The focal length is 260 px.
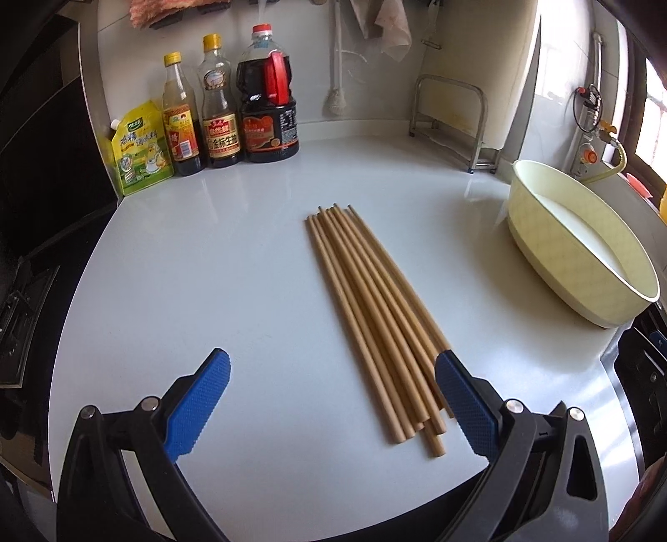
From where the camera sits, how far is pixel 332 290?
0.22m

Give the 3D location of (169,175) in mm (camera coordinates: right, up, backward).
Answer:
(-327, 210, -404)

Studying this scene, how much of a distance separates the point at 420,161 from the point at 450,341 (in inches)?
14.45

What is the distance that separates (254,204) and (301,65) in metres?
0.33

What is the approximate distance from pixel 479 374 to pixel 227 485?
7.71 inches

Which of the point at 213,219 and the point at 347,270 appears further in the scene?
the point at 213,219

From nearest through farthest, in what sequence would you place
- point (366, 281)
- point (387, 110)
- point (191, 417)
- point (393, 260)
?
1. point (191, 417)
2. point (366, 281)
3. point (393, 260)
4. point (387, 110)

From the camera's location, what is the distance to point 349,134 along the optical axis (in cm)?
50.7

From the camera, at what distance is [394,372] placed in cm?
16.4

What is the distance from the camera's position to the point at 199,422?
7.4 centimetres

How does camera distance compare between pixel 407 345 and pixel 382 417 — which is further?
pixel 407 345

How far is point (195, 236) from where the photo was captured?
275mm

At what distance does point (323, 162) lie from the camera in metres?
0.40

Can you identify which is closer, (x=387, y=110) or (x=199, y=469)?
(x=199, y=469)

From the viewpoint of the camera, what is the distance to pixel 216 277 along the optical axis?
23.0cm

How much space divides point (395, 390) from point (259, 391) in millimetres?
93

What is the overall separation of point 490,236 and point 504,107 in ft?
0.81

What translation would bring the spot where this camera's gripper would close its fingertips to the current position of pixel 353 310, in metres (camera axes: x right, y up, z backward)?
(0.017, 0.010, -0.070)

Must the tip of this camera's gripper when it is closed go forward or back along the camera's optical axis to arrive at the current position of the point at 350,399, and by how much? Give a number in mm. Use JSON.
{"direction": "forward", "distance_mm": 27}

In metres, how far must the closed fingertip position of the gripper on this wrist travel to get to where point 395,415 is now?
0.07

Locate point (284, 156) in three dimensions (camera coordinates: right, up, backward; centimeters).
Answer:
(-8.6, 22.1, -41.2)

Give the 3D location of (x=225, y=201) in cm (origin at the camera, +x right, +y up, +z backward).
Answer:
(-15.0, 10.9, -32.4)

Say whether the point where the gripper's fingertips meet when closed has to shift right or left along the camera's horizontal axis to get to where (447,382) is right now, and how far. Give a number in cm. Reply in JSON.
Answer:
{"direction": "right", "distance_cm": 4.9}

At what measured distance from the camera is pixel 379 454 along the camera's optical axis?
131 mm

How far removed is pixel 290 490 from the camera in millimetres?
114

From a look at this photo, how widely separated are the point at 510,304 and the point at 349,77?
513 millimetres

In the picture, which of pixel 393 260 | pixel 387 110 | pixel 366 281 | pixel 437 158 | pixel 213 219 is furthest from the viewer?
pixel 387 110
